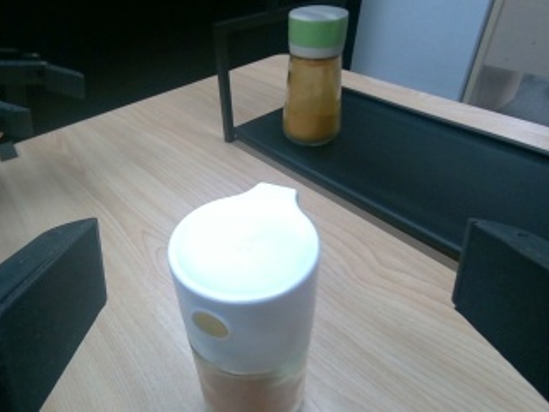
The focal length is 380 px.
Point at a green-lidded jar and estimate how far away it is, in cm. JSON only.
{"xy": [316, 21], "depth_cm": 36.1}
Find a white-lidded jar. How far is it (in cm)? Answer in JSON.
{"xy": [244, 242], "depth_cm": 16.0}
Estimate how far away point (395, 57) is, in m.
1.713
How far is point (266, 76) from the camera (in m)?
0.746
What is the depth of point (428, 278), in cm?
30.4
